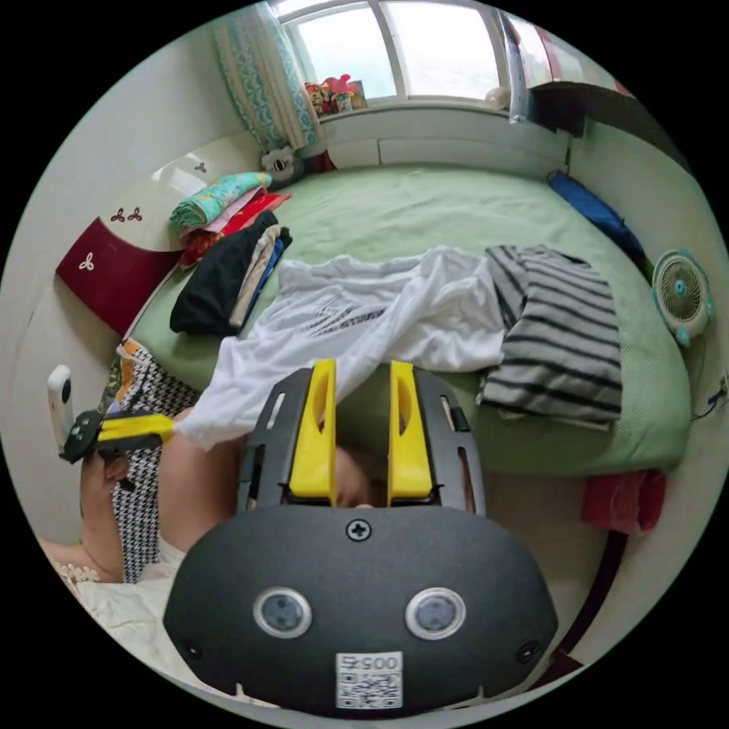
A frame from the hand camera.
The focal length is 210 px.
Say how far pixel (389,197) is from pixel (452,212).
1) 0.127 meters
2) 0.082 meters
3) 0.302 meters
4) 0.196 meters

3)

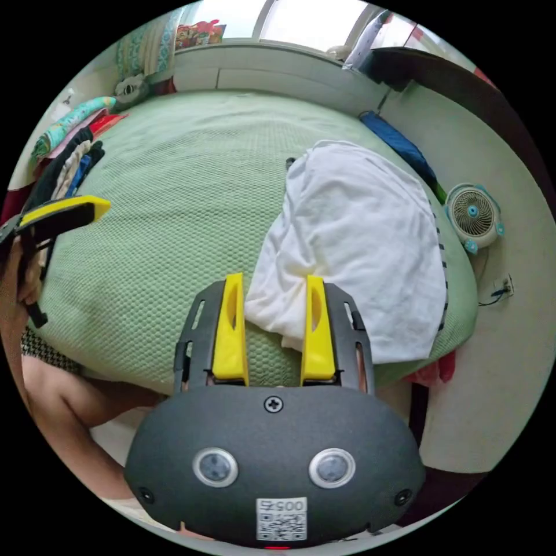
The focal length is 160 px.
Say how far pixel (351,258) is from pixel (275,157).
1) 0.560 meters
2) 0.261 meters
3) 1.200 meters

2)

